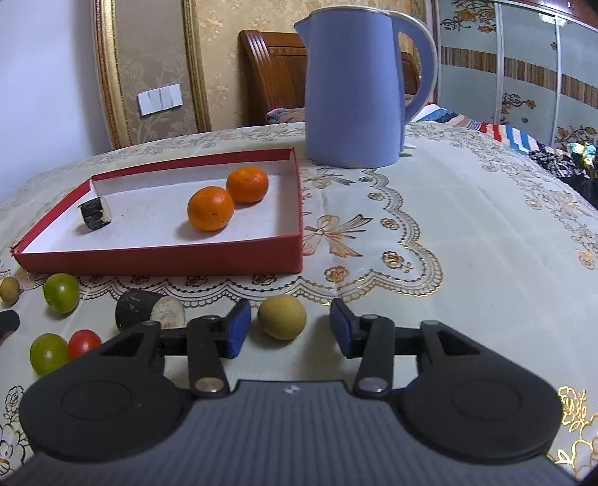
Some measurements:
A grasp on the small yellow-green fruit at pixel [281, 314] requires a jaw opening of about 1.0 inches.
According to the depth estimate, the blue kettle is 13.4 inches from the camera.
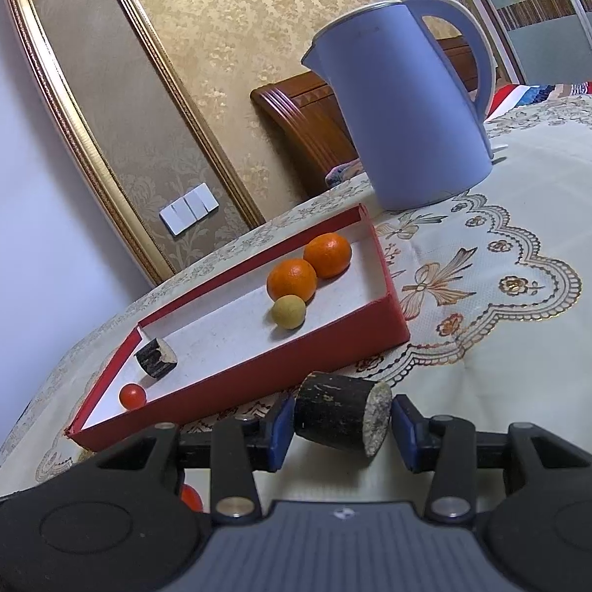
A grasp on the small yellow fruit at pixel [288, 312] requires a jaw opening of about 1.1 inches.
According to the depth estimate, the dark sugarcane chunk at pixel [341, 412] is 4.9 inches from the camera.
